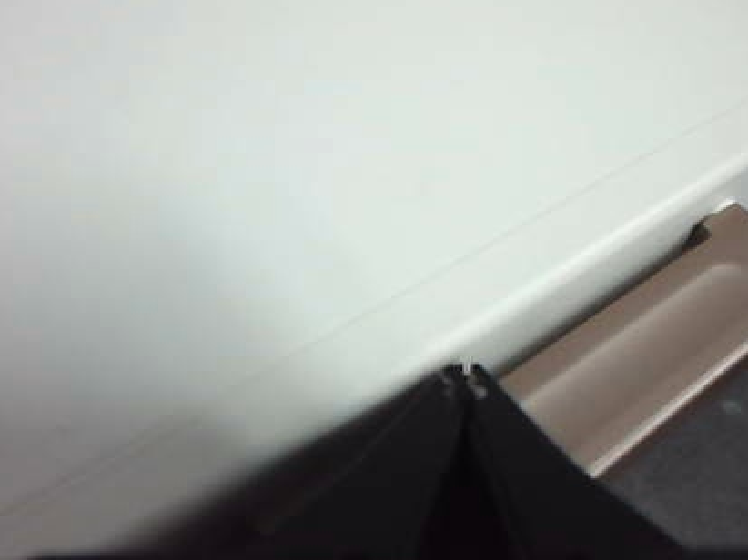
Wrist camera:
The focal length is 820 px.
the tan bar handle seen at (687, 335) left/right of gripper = right
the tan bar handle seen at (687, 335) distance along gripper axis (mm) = 39
